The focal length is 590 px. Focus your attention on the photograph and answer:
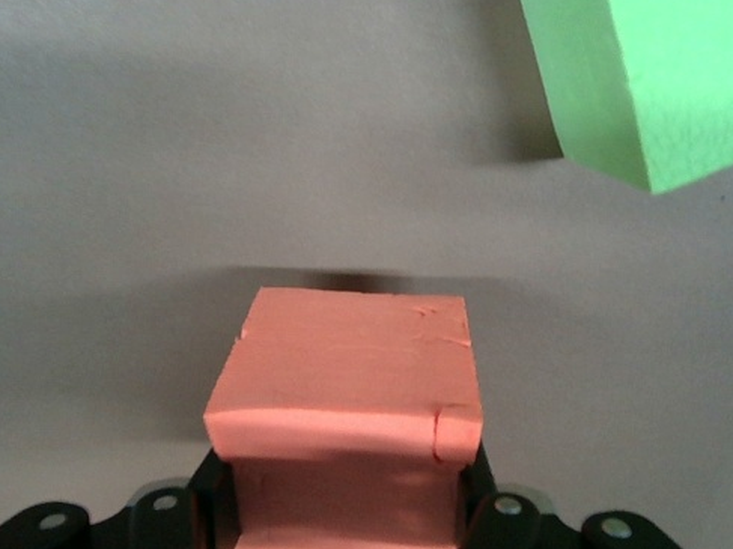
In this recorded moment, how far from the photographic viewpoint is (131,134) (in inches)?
7.39

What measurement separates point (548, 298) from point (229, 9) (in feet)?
0.484

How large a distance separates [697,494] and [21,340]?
0.279 meters

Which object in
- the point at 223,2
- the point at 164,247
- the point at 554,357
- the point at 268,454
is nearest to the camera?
the point at 268,454

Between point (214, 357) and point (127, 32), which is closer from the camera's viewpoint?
point (127, 32)

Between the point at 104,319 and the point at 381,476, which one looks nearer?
the point at 381,476

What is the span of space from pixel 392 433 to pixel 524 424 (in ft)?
0.408

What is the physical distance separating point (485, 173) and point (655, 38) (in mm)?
75

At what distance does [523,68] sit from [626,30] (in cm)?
5.9

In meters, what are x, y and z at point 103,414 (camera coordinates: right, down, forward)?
(-0.097, 0.052, 0.221)

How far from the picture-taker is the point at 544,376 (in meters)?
0.227

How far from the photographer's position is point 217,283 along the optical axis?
20.6 cm

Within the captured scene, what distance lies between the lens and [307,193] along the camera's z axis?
197mm

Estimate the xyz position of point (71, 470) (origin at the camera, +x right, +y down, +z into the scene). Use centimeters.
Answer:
(-11.2, 7.5, 22.9)

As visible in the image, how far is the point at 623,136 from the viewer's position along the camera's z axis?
0.482 ft

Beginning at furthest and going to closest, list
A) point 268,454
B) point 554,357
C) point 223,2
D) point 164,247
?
point 554,357 → point 164,247 → point 223,2 → point 268,454

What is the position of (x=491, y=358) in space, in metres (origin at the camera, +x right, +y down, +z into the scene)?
(0.048, 0.032, 0.223)

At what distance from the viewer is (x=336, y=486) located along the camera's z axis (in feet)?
0.442

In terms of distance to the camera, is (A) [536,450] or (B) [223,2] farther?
(A) [536,450]

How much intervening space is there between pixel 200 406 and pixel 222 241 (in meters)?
0.066

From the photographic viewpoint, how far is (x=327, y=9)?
7.01 inches

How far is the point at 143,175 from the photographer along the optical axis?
0.192 m

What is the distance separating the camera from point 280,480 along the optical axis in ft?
0.444
